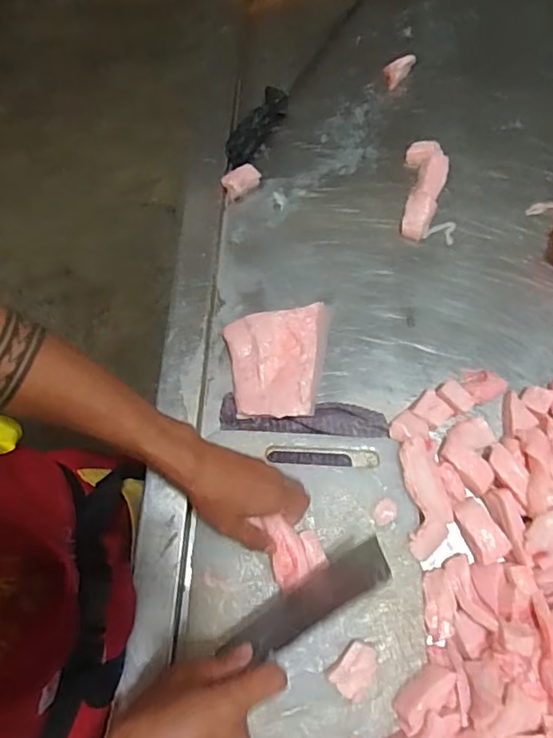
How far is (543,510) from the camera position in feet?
1.81

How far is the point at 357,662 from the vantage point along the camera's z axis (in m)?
0.52

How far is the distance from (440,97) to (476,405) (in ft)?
1.51

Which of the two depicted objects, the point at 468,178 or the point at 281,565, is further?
the point at 468,178

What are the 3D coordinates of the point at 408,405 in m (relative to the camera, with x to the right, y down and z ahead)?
(0.155, 0.043, 0.644)

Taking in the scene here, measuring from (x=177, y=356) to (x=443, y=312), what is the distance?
332mm

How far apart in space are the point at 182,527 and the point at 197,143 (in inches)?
55.81

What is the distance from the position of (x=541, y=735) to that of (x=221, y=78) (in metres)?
1.82

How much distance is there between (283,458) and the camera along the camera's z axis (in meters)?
0.62

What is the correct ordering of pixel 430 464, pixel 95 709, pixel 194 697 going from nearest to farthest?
pixel 194 697
pixel 95 709
pixel 430 464

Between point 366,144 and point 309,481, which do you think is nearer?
point 309,481

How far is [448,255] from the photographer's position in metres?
0.71

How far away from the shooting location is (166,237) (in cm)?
163.2

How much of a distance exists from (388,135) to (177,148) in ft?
3.65

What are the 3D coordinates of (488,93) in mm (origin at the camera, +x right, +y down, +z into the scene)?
(305, -397, 789)

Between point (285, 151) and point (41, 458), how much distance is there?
20.27 inches

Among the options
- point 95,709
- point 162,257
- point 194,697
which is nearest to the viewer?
point 194,697

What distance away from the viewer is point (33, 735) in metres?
0.39

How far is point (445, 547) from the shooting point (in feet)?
1.91

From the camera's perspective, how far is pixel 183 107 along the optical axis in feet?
5.74

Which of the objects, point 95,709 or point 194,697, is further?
point 95,709

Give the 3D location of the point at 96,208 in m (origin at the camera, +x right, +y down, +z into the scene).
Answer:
(-0.559, -0.500, 1.704)

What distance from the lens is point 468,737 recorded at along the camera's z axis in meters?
0.49
